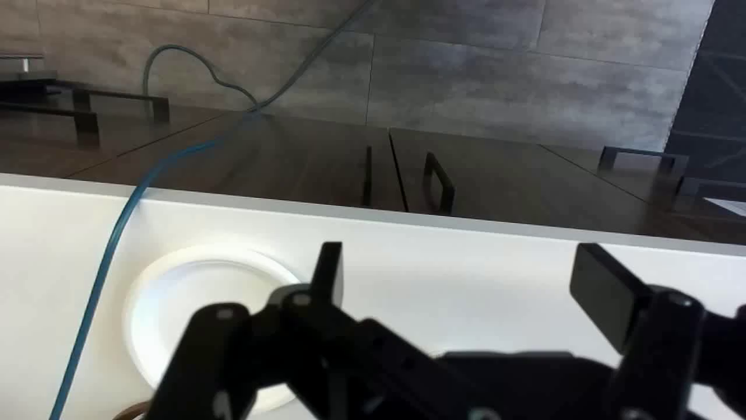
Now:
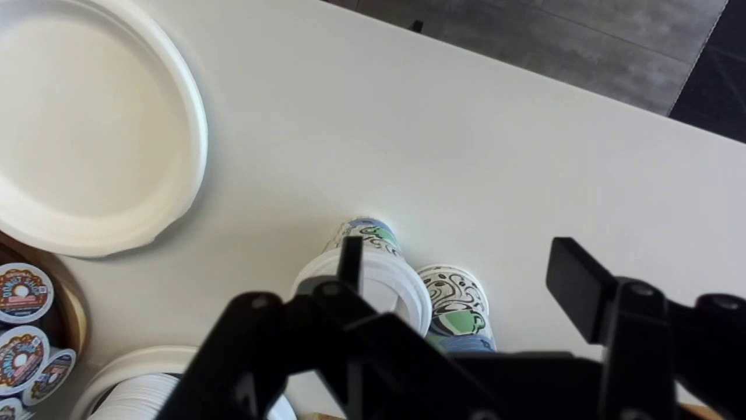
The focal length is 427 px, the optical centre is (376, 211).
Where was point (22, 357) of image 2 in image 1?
out of view
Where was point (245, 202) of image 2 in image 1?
hidden
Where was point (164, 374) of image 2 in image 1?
out of view
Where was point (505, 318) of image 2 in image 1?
hidden
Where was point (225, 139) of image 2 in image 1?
hidden
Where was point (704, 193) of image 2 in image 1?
[697, 294]
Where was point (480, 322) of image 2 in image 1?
out of view
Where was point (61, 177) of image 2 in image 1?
hidden
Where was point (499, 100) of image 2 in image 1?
[526, 260]
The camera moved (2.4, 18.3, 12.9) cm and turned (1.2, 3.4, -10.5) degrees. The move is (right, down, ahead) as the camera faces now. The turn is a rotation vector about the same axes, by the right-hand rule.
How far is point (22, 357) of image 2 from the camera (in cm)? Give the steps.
In image 1: out of view, so can't triangulate
Depth ≈ 32.9 cm
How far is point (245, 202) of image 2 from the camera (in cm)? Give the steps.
In image 1: hidden, so can't triangulate
Depth ≈ 38.1 cm
